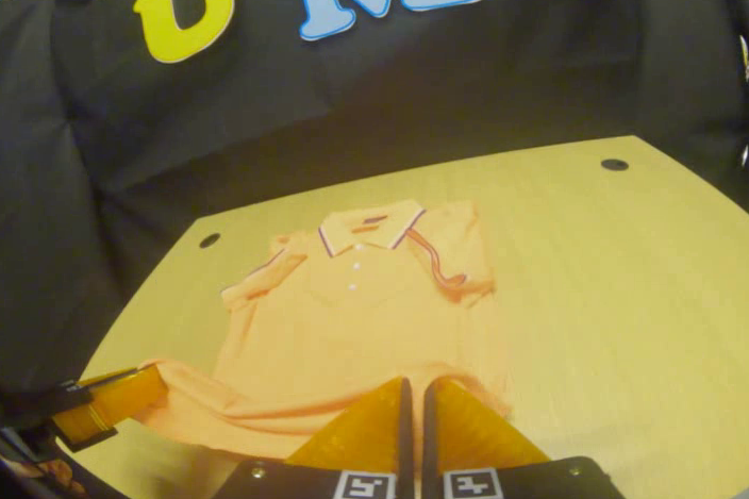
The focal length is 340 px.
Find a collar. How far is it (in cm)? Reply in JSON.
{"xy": [386, 221], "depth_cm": 53.7}
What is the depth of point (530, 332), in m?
0.316
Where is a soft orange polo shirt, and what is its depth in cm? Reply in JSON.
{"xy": [363, 309], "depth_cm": 39.2}
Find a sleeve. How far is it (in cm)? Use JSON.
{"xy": [268, 275], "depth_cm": 45.5}
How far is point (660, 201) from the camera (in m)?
0.437
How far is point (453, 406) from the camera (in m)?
0.115
